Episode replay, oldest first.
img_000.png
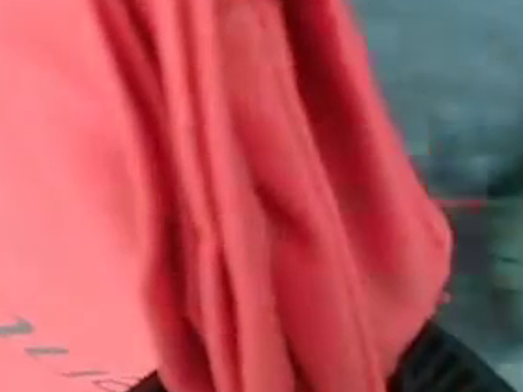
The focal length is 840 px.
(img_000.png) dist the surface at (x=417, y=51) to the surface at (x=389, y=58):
0.5cm.
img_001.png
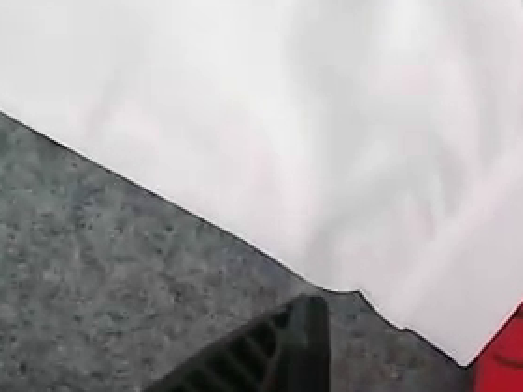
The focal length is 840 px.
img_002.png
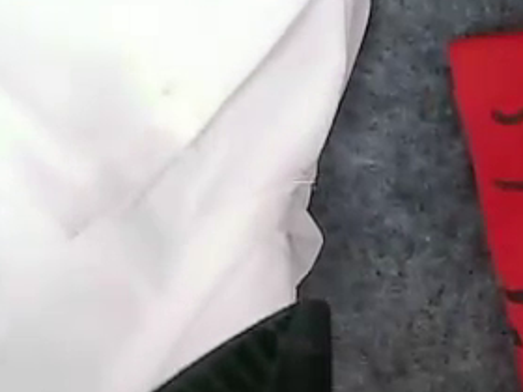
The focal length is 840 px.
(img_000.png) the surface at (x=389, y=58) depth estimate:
15.3cm.
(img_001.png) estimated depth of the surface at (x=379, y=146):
21.9cm.
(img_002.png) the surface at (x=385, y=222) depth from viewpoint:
19.4cm.
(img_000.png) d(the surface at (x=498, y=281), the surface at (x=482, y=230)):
1.1cm.
